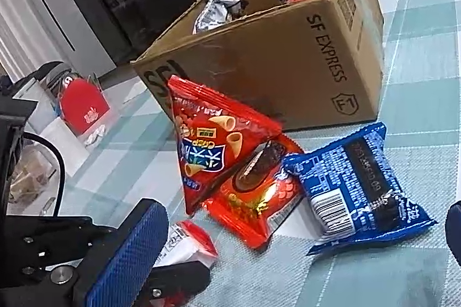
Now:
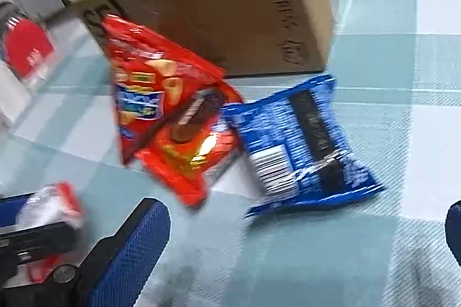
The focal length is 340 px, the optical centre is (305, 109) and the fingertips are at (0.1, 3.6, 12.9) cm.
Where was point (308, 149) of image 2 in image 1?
[364, 190]
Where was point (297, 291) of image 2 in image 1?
out of view
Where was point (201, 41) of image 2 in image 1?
[259, 97]
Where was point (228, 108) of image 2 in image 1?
[289, 158]
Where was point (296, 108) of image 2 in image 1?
[351, 155]
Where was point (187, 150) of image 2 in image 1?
[251, 198]
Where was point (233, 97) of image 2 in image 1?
[293, 149]
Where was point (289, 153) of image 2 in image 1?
[346, 195]
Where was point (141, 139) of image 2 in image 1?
[205, 189]
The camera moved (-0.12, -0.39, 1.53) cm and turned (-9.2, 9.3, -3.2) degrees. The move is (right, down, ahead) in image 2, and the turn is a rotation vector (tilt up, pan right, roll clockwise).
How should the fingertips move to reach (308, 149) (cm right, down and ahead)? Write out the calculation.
Match in image 1: (364, 190)
Lens distortion: too large to triangulate
Depth by eye ≈ 15.3 cm
Right of the camera = (x - centre x) * depth / focal length = (308 - 305) * 15.3 / 340 = 0.1 cm
Down from the camera = (y - centre y) * depth / focal length = (149 - 109) * 15.3 / 340 = 1.8 cm
Offset = (right, down, depth) - fingertips = (0.1, 1.8, 15.3) - (0.1, 3.6, 12.9) = (0.0, -1.8, 2.4) cm
Would closing now pinch that exact spot? no
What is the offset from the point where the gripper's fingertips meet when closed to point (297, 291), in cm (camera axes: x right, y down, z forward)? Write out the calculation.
Match in image 1: out of view, so can't triangulate
Depth by eye ≈ 13.4 cm
Right of the camera ≈ -0.4 cm
Down from the camera ≈ 8.0 cm
Offset = (right, down, depth) - fingertips = (-0.4, 8.0, 13.4) - (0.1, 3.6, 12.9) = (-0.5, 4.4, 0.5) cm
Would closing now pinch that exact spot? no
